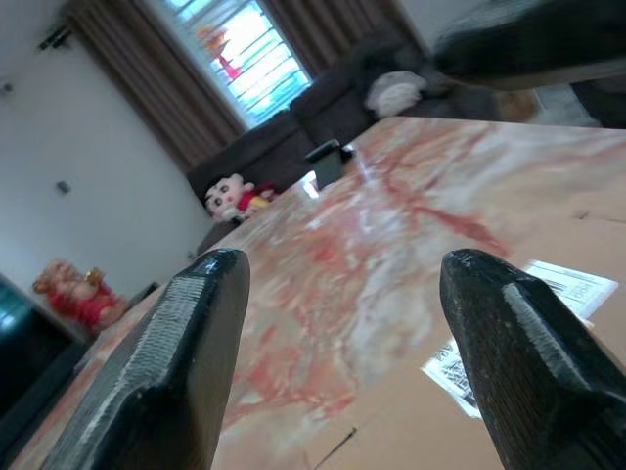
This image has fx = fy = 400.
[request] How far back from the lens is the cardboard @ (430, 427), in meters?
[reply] It's roughly 0.194 m from the lens.
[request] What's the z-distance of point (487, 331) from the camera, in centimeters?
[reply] 7.6 cm from the camera.
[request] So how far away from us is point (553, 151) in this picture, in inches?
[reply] Roughly 13.5 in.
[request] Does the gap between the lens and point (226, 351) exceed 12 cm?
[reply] No.
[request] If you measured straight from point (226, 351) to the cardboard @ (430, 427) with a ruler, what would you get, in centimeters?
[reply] That's roughly 15.5 cm.
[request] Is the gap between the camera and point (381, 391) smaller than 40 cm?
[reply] Yes.
